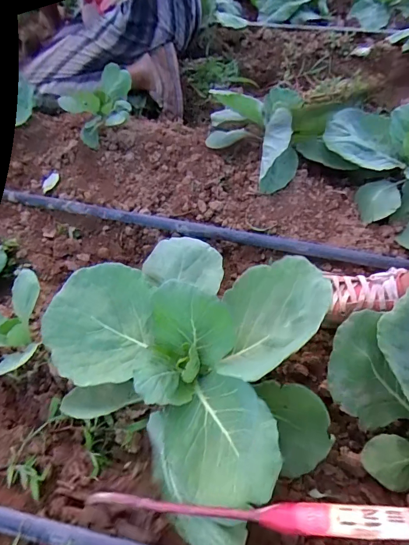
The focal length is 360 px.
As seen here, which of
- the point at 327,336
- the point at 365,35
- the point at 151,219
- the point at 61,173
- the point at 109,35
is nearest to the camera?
the point at 327,336

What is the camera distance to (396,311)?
0.440 meters

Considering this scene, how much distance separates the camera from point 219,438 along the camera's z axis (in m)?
0.415

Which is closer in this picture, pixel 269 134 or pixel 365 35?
pixel 269 134

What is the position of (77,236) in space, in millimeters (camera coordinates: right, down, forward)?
(-247, -70, 703)

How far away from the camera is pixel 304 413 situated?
1.448ft

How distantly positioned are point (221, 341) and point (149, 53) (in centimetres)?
83.7

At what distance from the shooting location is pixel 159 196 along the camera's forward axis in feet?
2.381

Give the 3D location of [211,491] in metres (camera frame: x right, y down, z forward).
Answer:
(0.008, 0.230, 0.379)

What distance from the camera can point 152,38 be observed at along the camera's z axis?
0.926 m

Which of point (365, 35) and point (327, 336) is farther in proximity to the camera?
point (365, 35)

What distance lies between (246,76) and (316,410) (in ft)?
3.636

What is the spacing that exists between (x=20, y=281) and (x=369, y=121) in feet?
2.321

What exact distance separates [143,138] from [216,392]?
23.28 inches

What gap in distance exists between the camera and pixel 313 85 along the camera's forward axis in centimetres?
111.0

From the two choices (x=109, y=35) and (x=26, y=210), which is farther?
(x=109, y=35)

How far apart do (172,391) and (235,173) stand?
0.477 metres

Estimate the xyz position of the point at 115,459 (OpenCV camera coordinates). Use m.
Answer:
(-0.116, 0.245, 0.472)

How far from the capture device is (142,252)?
0.677 m

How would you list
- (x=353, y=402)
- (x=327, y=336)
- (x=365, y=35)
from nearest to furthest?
(x=353, y=402), (x=327, y=336), (x=365, y=35)

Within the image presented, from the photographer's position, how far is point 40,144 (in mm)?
835

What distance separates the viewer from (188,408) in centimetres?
44.5

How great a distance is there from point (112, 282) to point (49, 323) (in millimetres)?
104
